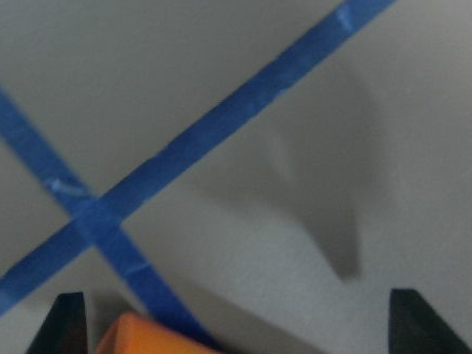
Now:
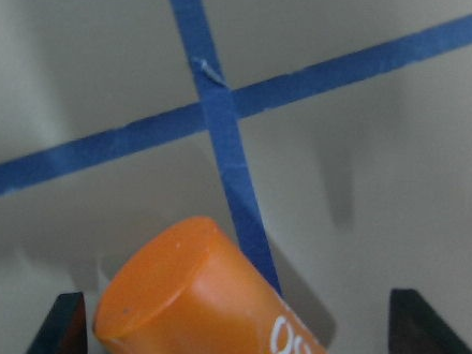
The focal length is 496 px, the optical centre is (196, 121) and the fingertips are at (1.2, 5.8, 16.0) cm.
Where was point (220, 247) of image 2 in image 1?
[148, 347]
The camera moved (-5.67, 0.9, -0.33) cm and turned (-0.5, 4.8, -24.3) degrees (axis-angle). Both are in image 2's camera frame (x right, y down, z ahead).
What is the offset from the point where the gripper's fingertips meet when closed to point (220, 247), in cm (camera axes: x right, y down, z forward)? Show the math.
Same point in image 1: (148, 347)
Lens distortion: small
Without the rotation = (148, 347) rotated by (0.5, -4.8, 24.3) degrees = (17, 297)
Disparity in x = 17 - 220 = -203 px
Pixels from centre = 17 - 196 = -179 px
Depth = (focal length · move right - pixels from centre · move ahead) / disparity = (496 · (-5.67) - (-179) · (-0.33)) / (-203) = (-2812.32 - 59.07) / (-203) = -2871.39 / (-203) = 14.1 cm
Right of the camera = (x - centre x) · depth / focal length = (220 - 196) · 14.1 / 496 = 0.7 cm
Down from the camera = (y - centre y) · depth / focal length = (247 - 121) · 14.1 / 496 = 3.6 cm
Offset = (right, down, depth) - fingertips = (0.7, 3.6, 14.1) - (1.2, 5.8, 16.0) = (-0.5, -2.2, -1.9) cm
Between the fingers? no
